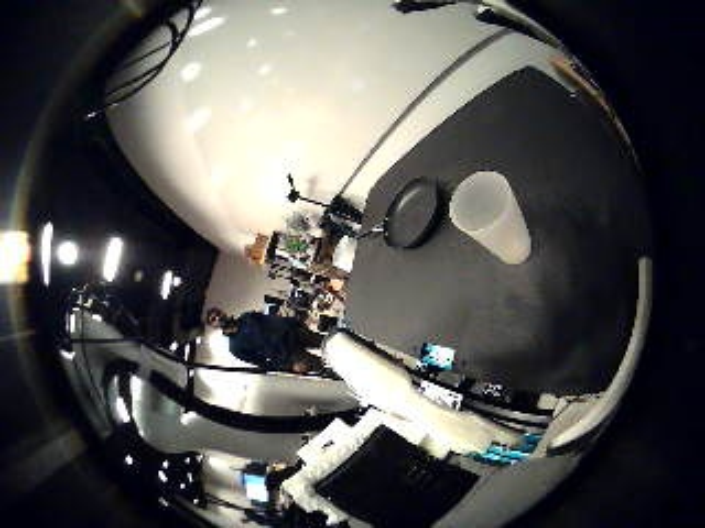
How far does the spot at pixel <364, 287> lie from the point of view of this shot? 77.2 cm
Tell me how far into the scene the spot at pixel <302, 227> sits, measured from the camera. 168.7 cm
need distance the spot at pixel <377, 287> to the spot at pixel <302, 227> 125.8 cm
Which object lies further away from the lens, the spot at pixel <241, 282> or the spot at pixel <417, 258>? the spot at pixel <241, 282>
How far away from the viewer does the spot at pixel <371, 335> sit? 60.0 cm
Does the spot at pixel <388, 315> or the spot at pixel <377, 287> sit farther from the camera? the spot at pixel <377, 287>
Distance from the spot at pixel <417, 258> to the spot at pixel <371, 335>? 32.7 cm
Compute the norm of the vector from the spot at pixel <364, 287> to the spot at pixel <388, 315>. 23.9 cm
